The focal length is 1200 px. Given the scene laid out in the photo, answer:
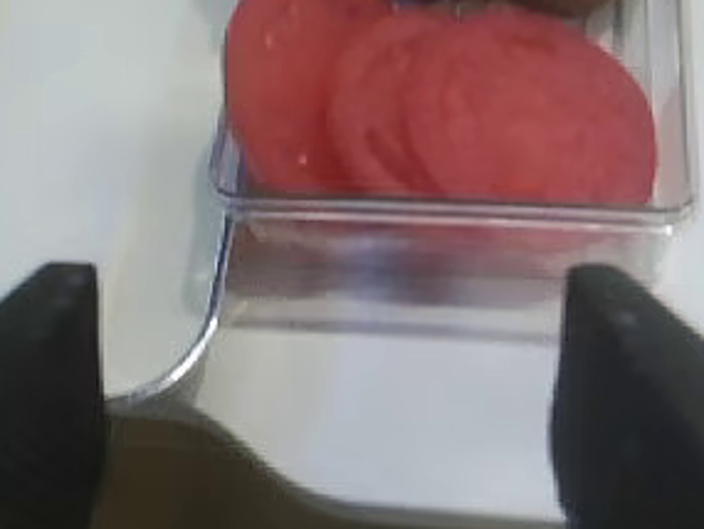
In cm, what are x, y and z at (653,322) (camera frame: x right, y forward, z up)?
(2.6, 10.6, -0.5)

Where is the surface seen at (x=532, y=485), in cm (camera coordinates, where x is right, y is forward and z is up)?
(4.9, 34.1, -5.9)

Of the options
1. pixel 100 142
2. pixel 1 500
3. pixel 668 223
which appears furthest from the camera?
pixel 100 142

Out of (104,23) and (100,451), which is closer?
(100,451)

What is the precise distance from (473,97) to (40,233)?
147 millimetres

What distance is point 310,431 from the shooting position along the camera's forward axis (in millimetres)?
355

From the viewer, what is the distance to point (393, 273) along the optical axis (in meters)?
0.373

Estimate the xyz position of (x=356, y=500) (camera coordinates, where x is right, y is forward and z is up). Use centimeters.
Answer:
(0.1, 34.5, -6.4)

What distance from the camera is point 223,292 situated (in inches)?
14.81

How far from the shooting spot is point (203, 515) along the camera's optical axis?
45.99 inches

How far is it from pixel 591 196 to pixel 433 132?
50mm

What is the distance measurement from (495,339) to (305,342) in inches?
2.22

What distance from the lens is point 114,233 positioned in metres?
0.389

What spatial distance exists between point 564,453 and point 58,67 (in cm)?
33.9

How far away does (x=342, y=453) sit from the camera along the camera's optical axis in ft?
1.152

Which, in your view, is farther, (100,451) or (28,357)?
(100,451)

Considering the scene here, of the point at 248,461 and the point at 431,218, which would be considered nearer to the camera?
the point at 431,218

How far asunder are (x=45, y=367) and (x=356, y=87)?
263mm

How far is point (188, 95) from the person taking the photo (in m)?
0.410

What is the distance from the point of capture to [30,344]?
0.322 feet

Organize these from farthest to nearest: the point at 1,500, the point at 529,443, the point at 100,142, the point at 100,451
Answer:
1. the point at 100,142
2. the point at 529,443
3. the point at 100,451
4. the point at 1,500

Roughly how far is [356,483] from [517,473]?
44 millimetres

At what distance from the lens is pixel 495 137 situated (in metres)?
0.356
